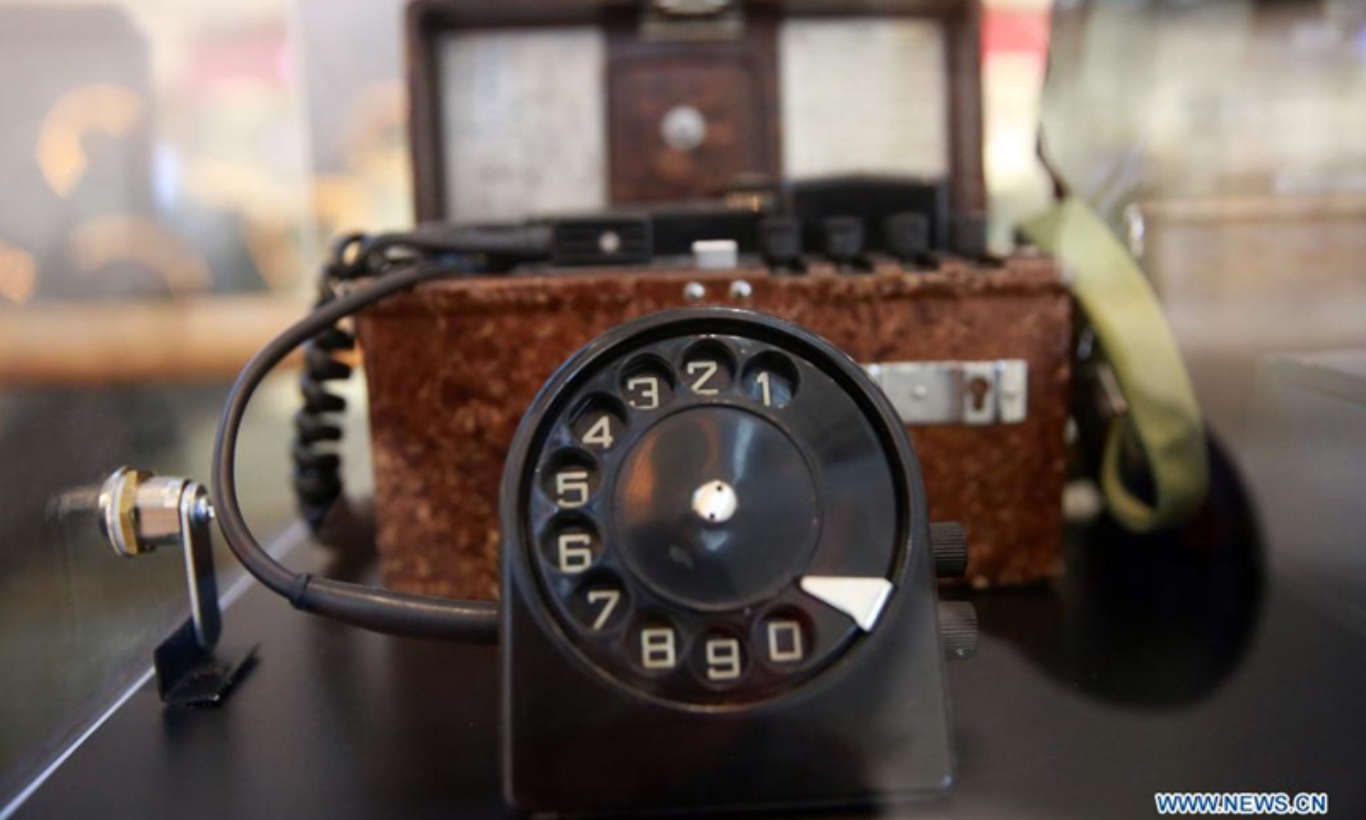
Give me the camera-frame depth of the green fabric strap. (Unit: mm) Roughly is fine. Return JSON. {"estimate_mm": 404}
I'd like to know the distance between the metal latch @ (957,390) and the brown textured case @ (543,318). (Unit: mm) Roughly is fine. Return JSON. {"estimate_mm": 137}
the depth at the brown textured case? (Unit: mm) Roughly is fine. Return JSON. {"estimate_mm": 388}
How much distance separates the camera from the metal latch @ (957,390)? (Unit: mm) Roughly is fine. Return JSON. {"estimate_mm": 397}
